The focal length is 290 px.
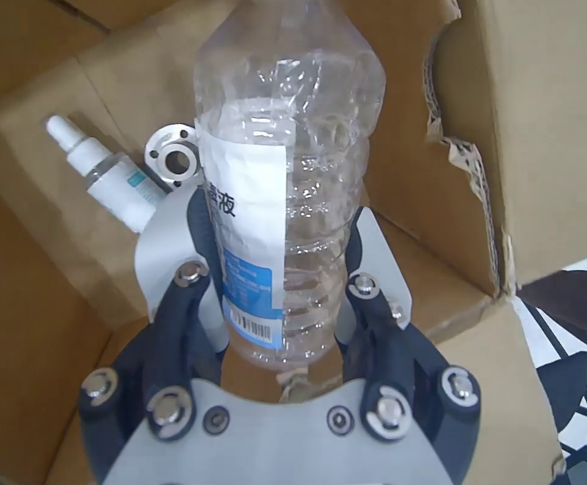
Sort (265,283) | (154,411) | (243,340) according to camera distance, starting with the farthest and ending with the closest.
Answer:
(243,340), (265,283), (154,411)

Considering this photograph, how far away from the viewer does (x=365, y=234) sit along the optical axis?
114 millimetres

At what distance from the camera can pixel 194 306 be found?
3.46 inches

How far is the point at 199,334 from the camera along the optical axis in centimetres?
9.0

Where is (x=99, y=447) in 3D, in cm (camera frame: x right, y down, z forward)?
(-4.3, 4.6, 6.5)

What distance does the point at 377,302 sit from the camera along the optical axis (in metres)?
0.091

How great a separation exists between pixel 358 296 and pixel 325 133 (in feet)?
0.163

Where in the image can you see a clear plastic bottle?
[293,103]

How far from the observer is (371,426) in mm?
66

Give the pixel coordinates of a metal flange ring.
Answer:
(175, 156)

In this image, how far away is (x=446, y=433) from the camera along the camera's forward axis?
71mm

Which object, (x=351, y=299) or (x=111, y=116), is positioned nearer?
(x=351, y=299)

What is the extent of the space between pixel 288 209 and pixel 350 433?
0.195ft

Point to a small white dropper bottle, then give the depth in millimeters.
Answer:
(104, 170), 222 millimeters

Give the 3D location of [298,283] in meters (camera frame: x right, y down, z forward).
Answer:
(0.002, 0.015, 0.111)

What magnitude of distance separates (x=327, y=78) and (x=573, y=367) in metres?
1.346

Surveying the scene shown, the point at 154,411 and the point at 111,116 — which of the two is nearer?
the point at 154,411

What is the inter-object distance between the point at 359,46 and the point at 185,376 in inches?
3.92

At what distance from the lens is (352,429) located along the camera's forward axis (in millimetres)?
67

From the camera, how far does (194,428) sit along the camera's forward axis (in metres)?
0.065
